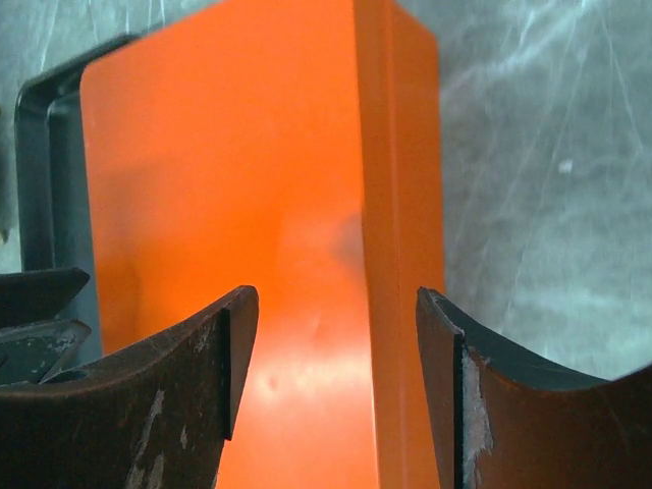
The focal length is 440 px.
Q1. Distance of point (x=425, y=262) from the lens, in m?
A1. 0.203 meters.

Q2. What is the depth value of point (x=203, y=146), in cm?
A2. 21.5 centimeters.

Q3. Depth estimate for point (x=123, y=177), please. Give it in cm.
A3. 25.6 centimeters.

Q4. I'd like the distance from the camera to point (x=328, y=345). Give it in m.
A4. 0.178 meters.

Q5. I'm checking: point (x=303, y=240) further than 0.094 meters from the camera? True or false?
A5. True.

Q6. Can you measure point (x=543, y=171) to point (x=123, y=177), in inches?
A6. 8.7 inches.

